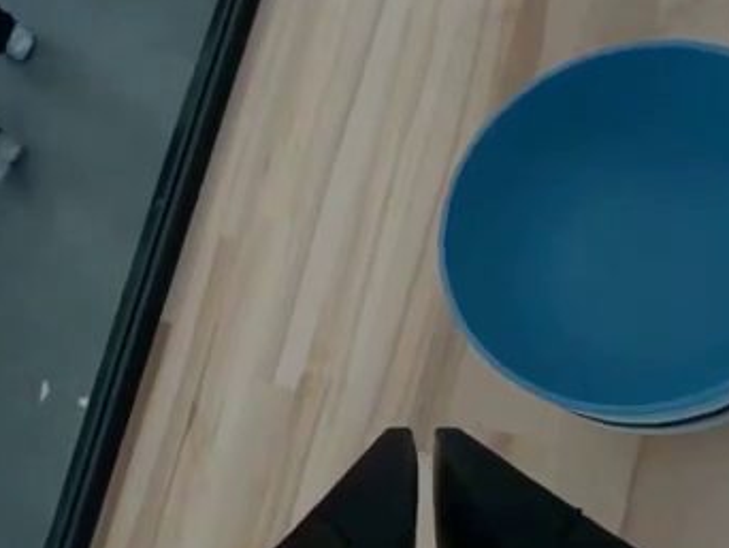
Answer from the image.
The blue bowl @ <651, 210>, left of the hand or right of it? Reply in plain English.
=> Going by the photo, right.
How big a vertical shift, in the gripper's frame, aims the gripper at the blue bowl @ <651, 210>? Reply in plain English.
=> 0.013m up.
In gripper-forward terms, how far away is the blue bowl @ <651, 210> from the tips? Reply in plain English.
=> It's 0.181m.
